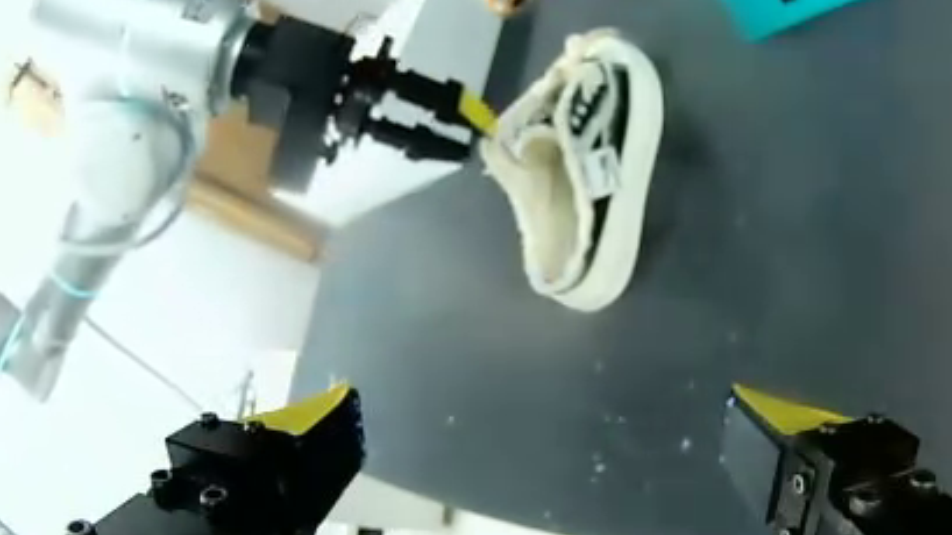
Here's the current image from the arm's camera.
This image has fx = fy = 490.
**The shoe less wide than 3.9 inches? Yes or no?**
No

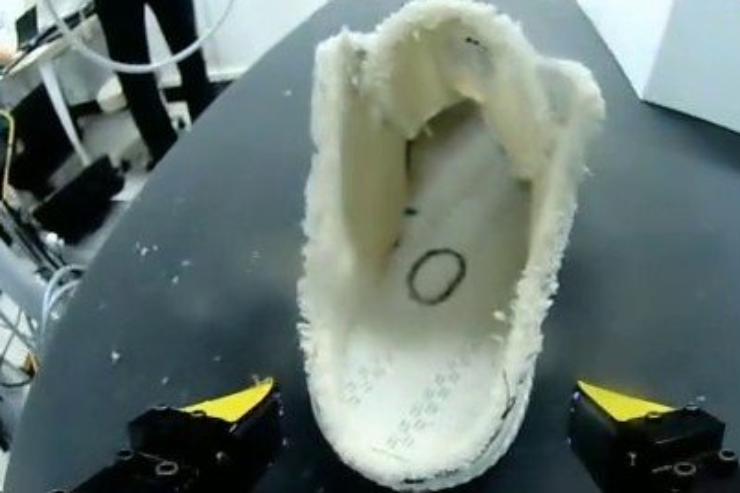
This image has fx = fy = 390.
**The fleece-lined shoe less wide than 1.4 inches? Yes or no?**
No

